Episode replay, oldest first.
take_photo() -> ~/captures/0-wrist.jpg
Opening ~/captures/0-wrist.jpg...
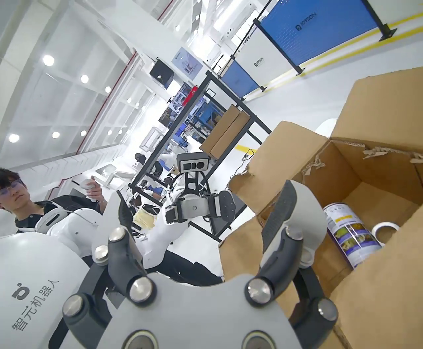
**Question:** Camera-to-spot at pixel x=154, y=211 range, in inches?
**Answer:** 83.1 in from the camera.

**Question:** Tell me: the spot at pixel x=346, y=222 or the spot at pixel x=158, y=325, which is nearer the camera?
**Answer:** Should be the spot at pixel x=158, y=325.

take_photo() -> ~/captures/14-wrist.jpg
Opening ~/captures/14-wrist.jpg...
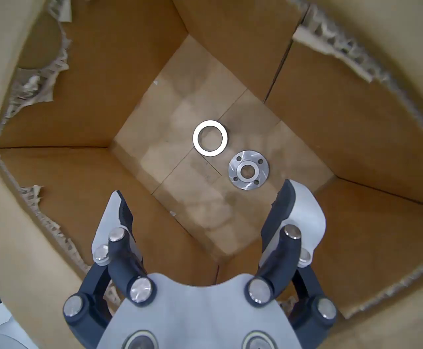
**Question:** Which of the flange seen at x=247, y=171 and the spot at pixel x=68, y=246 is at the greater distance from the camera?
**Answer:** The flange seen at x=247, y=171.

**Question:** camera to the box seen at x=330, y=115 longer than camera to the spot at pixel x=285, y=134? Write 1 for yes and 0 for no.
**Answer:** 0

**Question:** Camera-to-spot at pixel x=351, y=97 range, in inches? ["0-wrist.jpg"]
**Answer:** I'd estimate 11.9 in.

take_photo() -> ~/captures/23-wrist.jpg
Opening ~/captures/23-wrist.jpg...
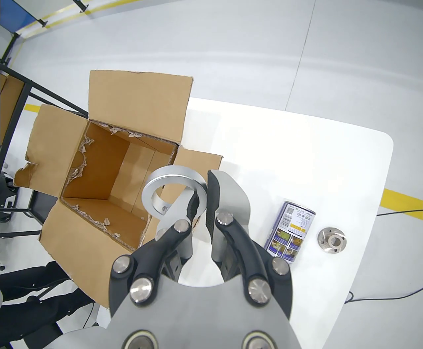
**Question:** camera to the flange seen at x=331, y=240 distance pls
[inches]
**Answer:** It's 13.4 in away.

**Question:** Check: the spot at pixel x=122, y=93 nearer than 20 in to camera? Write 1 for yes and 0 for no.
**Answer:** 1

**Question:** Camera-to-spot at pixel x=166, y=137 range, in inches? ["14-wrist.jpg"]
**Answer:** 10.1 in from the camera.

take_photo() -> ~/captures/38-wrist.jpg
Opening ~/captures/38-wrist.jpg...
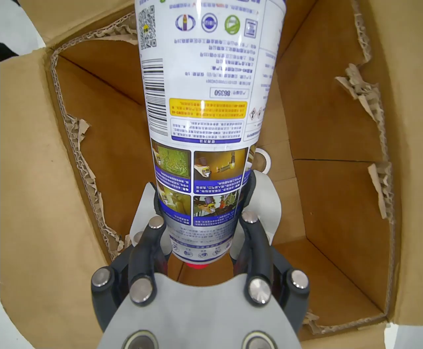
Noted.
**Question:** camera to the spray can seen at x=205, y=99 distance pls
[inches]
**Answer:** The depth is 2.4 in.

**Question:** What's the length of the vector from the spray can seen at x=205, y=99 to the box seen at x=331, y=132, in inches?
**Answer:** It comes to 5.8 in.

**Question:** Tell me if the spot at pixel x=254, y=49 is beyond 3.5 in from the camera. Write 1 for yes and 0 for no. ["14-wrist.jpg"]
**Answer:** 1

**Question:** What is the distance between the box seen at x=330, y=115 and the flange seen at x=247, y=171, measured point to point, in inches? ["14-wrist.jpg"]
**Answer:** Looks like 5.0 in.

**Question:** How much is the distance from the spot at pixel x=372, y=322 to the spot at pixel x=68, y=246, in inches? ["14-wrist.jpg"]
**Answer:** Straight line: 9.0 in.

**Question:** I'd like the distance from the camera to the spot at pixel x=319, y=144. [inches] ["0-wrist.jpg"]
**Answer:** It's roughly 13.7 in from the lens.

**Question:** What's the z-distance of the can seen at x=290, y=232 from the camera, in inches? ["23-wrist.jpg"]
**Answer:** Approximately 12.7 in.

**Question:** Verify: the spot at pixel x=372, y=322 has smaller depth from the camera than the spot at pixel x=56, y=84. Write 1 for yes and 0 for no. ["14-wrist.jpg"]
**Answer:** 1

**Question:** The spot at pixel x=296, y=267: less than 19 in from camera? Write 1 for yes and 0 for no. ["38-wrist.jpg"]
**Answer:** 1

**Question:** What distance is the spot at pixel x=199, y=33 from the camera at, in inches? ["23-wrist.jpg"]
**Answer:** The depth is 53.1 in.

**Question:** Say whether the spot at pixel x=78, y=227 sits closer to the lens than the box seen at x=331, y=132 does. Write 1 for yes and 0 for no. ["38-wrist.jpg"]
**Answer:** 1

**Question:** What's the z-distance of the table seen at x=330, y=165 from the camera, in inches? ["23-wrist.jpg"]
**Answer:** I'd say 14.6 in.

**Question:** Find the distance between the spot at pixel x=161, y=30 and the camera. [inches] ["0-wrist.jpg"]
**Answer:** Close to 135.4 in.

